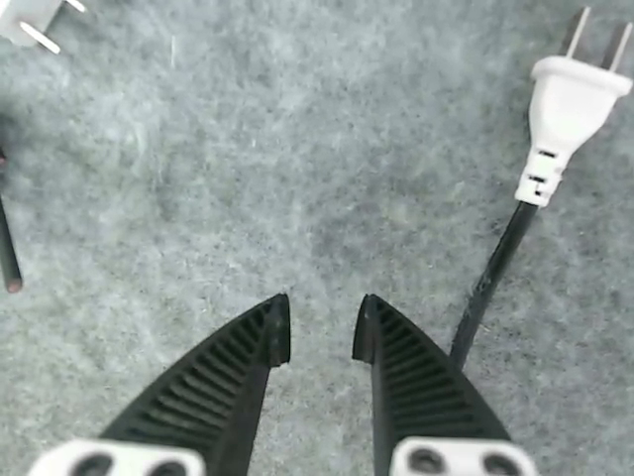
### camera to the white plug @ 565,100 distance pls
about 125mm

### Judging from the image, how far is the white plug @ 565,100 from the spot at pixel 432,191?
about 43mm

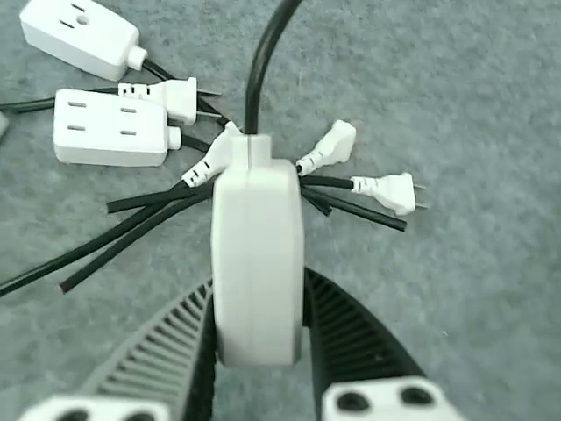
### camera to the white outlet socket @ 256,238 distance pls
about 99mm

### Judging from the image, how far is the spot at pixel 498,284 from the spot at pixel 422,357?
about 64mm

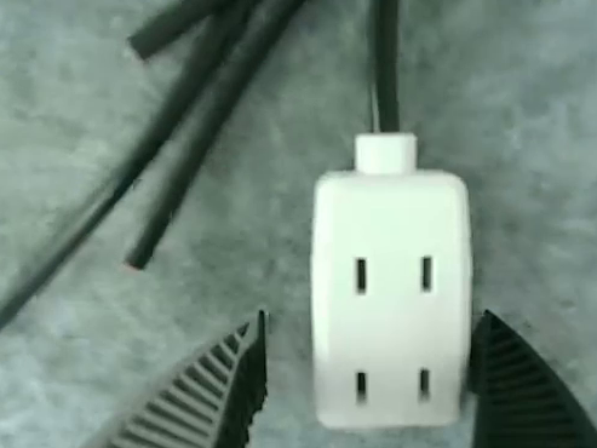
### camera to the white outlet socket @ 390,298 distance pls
about 106mm

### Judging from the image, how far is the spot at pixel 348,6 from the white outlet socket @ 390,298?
about 62mm

